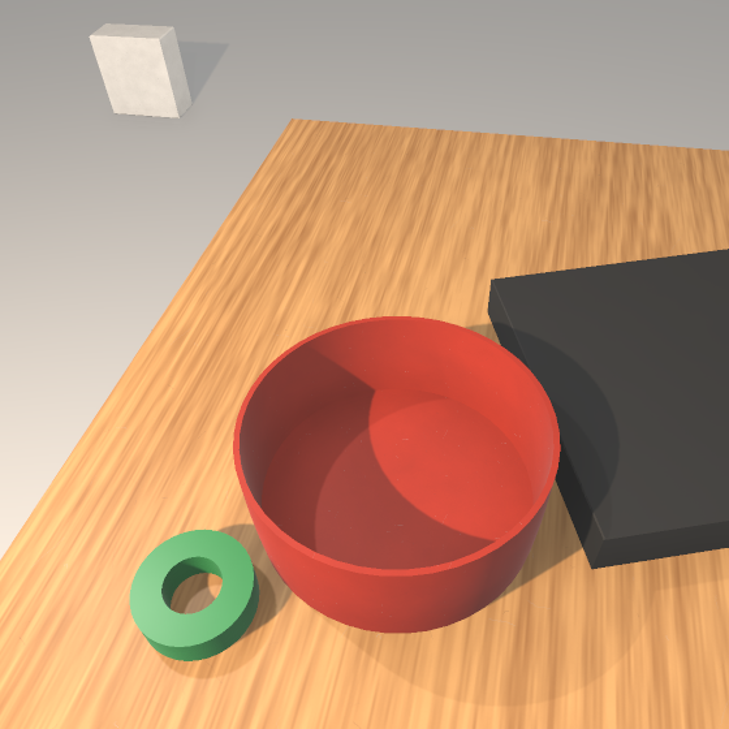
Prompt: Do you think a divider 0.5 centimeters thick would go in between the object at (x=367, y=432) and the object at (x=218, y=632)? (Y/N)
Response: Y

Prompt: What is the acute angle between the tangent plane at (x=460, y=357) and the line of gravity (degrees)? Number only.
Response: 1

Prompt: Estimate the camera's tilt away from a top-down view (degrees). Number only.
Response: 44

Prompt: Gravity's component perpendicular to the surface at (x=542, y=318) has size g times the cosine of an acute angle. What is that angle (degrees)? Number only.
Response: 0

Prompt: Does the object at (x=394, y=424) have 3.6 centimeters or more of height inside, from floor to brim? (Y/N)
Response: Y

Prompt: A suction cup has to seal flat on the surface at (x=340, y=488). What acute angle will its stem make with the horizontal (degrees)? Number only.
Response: 90

